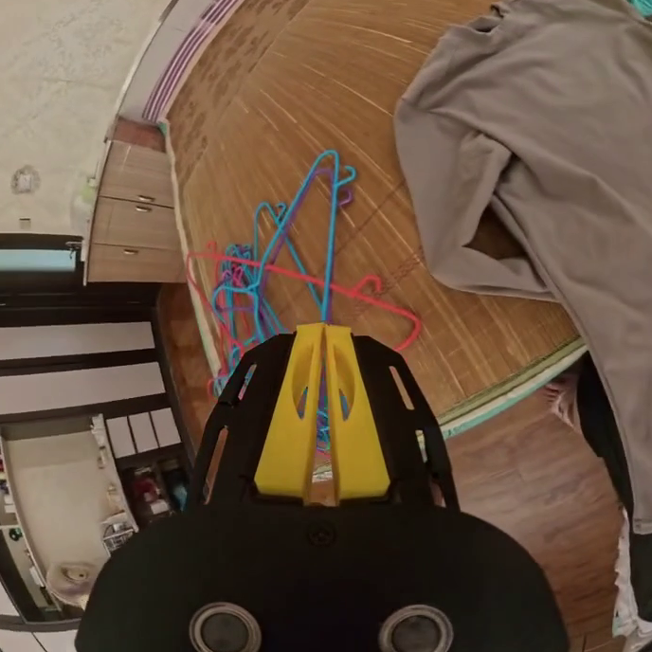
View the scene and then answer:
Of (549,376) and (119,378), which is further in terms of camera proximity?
(119,378)

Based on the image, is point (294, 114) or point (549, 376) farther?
point (294, 114)

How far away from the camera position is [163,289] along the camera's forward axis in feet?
8.49

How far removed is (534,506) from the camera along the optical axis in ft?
1.90

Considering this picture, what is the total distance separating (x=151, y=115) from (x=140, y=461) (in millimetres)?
2670

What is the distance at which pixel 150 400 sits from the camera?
7.273 ft

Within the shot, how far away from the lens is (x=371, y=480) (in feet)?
0.21

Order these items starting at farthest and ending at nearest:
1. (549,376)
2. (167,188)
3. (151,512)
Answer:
(151,512) → (167,188) → (549,376)

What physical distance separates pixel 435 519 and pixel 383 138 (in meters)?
0.42

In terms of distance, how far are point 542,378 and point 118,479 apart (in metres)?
2.77

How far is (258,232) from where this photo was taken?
50.8cm

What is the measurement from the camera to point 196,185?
76.1cm

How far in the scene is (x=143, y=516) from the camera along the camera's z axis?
1.69 meters

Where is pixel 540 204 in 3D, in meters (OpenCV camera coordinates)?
(0.209, -0.118, 0.191)

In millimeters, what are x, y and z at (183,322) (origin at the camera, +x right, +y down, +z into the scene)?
(-1316, -31, 2254)

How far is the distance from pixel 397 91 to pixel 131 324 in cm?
309.3

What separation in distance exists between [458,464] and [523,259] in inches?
32.00

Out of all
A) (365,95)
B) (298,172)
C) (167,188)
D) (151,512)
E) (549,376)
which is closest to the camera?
(549,376)

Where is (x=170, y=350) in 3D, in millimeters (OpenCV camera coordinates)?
(-1669, 258, 2563)

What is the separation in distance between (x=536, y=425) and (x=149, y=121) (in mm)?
2361

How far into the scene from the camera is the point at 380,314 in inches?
13.45

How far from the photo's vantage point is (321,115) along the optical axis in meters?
0.39

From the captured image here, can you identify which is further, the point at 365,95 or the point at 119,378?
the point at 119,378
